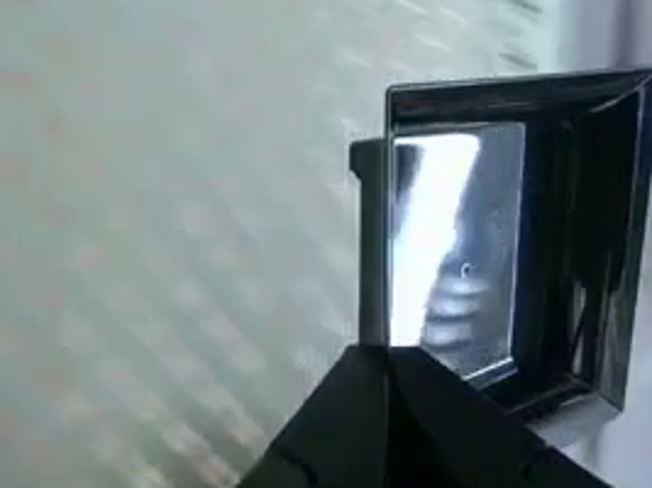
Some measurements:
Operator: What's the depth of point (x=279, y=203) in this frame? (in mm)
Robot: 185 mm.
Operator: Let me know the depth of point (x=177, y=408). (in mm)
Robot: 173 mm.
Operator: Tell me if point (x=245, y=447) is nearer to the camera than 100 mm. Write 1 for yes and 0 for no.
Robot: 0
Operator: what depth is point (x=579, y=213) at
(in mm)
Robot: 134 mm.
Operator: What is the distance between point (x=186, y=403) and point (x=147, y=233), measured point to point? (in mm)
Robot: 39 mm.
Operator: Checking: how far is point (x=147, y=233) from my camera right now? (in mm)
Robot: 167 mm.
